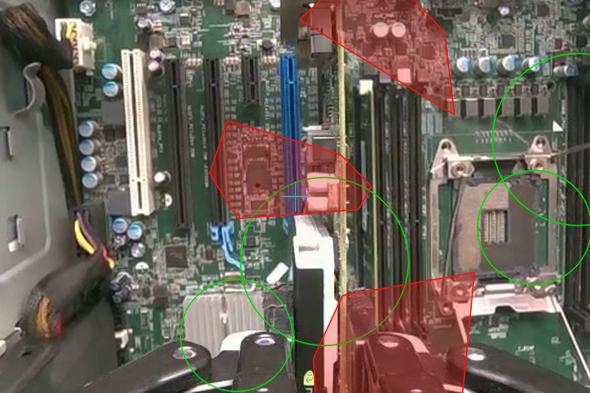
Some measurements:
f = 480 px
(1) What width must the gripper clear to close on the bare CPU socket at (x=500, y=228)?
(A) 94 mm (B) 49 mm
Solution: (B)
